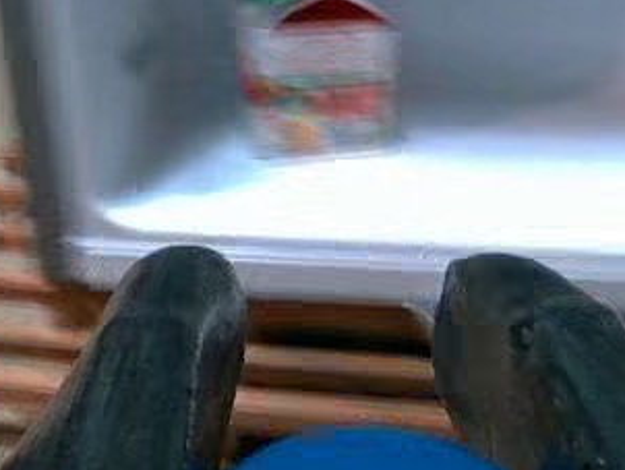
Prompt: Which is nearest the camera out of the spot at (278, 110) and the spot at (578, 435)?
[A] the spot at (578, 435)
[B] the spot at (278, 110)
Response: [A] the spot at (578, 435)

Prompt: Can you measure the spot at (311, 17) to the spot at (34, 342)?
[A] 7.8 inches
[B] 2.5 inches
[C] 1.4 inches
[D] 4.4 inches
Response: [A] 7.8 inches

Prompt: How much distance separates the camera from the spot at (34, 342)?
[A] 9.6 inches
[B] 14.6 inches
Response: [B] 14.6 inches

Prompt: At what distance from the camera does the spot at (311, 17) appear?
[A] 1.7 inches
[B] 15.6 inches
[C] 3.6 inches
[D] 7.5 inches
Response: [B] 15.6 inches

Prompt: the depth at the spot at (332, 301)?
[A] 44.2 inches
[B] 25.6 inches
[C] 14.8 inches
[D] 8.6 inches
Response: [C] 14.8 inches

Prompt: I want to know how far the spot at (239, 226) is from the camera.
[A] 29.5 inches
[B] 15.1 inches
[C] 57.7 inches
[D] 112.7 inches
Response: [B] 15.1 inches

